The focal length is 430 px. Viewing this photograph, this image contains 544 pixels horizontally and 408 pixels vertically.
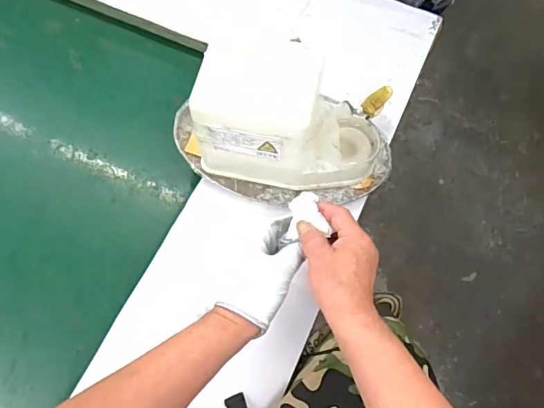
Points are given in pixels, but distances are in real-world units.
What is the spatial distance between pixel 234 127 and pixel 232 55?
3.85 inches

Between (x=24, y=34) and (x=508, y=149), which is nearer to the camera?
(x=24, y=34)

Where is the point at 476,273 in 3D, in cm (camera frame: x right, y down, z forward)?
(66.8, 22.8, 138.2)

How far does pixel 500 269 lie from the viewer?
1385 mm

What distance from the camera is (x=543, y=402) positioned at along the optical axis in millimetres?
1237

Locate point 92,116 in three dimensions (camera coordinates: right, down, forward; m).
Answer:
(-0.326, -0.158, 0.800)

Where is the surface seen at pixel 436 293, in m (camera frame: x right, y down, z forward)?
(0.530, 0.286, 1.362)

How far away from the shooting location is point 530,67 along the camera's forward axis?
1767 mm

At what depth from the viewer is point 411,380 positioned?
1.198ft

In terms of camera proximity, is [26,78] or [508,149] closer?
[26,78]

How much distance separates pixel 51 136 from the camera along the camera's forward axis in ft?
2.575

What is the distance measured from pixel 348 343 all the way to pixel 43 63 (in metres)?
0.776

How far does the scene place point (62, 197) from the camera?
733 mm

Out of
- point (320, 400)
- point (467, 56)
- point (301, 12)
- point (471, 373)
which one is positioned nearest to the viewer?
point (320, 400)

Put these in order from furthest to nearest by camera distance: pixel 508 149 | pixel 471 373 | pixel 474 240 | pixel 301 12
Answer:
pixel 508 149 → pixel 474 240 → pixel 471 373 → pixel 301 12

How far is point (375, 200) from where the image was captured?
150.6cm

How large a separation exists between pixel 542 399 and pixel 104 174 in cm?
134.7

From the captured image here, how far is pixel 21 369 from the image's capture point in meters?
0.620

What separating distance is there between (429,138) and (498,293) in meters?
0.600

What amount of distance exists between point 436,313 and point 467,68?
3.283 feet

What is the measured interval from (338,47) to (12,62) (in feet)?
2.011

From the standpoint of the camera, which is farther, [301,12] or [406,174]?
[406,174]

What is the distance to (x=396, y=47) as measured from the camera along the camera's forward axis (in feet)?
2.533
